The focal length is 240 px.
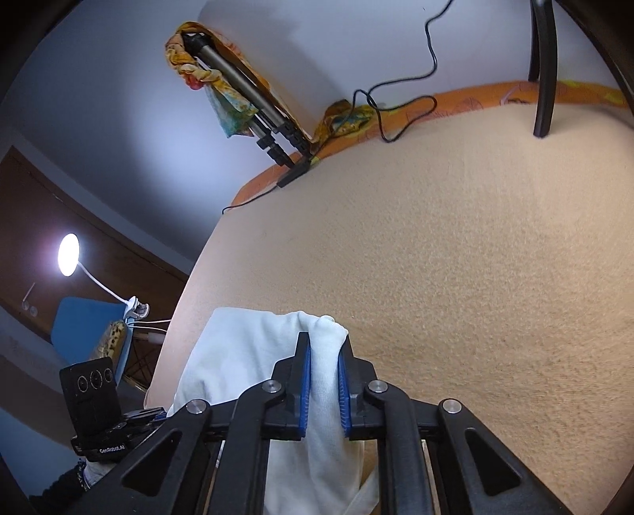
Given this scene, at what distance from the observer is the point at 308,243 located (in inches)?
9.55

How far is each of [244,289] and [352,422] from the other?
0.244 meters

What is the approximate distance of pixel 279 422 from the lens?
2.46 inches

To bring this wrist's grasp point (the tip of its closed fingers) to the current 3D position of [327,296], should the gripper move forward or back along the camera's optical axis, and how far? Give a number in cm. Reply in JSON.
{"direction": "forward", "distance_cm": 6.1}

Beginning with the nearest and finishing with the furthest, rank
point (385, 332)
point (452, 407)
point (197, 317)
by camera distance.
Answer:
1. point (452, 407)
2. point (385, 332)
3. point (197, 317)

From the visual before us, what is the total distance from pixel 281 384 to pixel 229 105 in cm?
37.8

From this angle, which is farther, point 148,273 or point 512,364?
point 148,273

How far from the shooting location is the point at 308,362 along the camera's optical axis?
0.099 metres

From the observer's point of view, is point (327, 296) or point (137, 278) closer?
point (327, 296)

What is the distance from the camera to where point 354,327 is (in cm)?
16.0

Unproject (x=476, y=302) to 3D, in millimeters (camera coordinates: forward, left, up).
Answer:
(116, -89, -17)

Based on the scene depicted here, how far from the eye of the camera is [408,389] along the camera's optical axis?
118 millimetres

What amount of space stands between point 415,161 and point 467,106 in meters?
0.115

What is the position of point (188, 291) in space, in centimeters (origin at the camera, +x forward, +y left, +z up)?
(43.7, 26.0, -3.6)

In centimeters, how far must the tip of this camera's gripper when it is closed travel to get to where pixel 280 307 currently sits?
9.9

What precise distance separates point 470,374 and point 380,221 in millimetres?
136

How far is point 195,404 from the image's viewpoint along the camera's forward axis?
62mm

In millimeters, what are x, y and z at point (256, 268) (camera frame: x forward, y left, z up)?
(290, 75, 6)

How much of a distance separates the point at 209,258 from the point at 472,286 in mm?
434

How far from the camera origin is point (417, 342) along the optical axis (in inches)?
5.08

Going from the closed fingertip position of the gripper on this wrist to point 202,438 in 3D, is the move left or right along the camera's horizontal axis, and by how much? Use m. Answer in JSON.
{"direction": "left", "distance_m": 0.034}

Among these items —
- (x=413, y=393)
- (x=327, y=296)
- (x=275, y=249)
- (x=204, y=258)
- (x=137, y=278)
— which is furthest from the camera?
(x=137, y=278)

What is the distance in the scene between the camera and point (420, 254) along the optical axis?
0.155 meters

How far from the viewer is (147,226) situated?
3.394 ft

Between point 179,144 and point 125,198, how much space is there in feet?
2.009

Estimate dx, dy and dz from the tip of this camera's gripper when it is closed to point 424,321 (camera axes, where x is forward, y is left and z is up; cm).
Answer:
(0.3, -6.1, 0.8)
